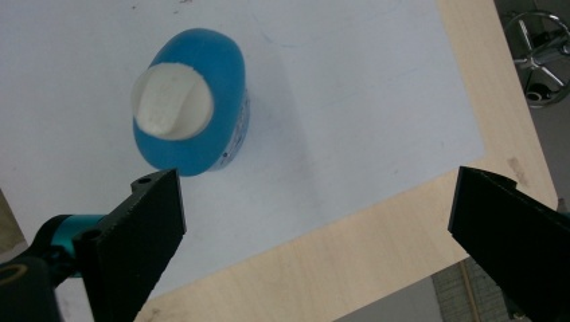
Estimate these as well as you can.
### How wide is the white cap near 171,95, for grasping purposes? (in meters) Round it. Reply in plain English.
Roughly 0.03m.

